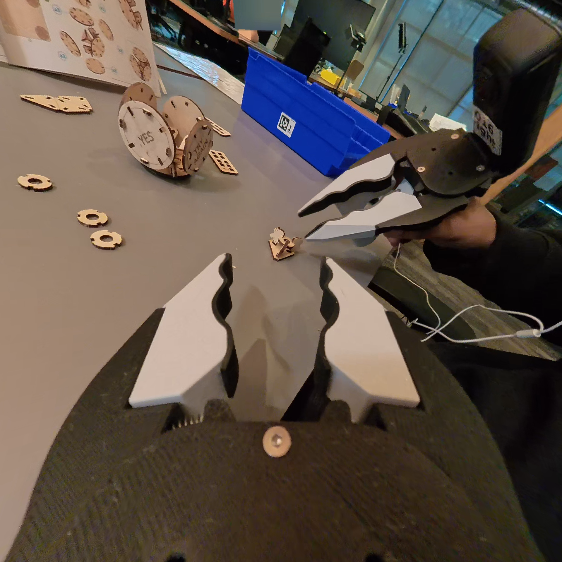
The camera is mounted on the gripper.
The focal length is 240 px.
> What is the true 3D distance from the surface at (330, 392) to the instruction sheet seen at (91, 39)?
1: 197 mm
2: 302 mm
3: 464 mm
3: 464 mm
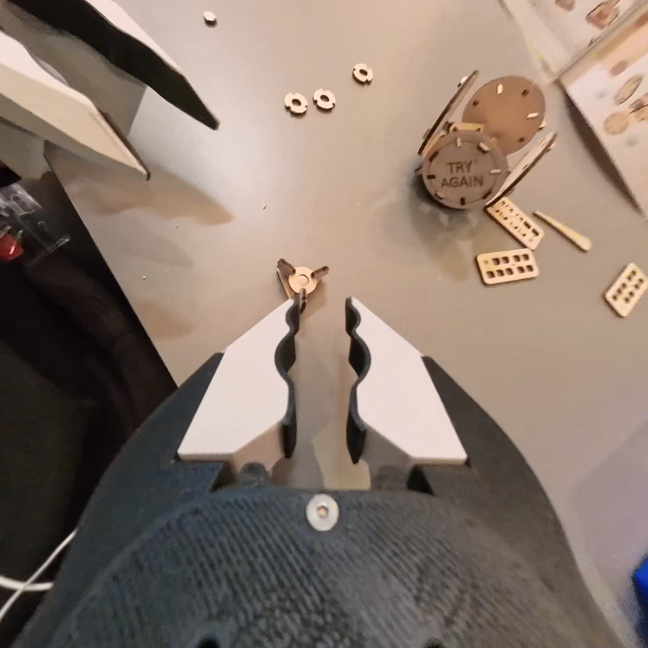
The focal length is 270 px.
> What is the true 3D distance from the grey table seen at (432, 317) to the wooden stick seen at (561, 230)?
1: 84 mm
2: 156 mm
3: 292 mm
2: 156 mm
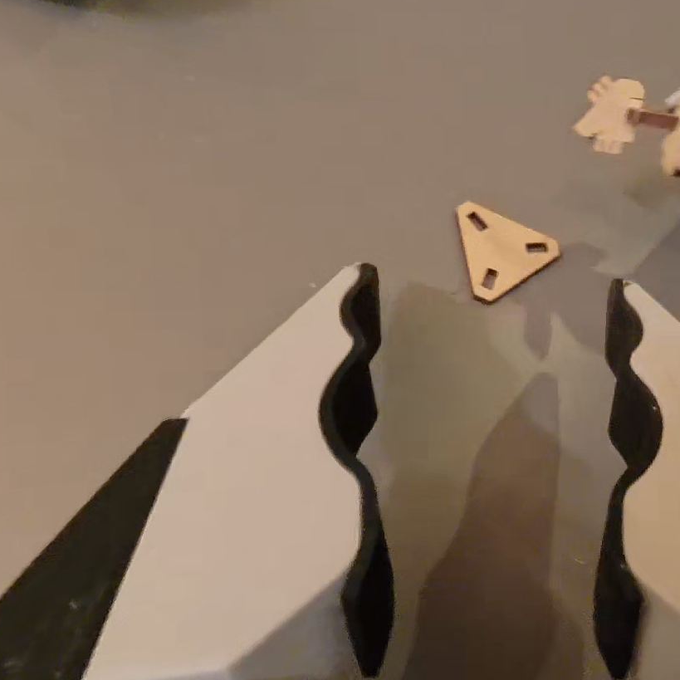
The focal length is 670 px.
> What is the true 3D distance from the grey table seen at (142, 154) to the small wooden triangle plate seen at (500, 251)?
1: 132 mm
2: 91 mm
2: 91 mm
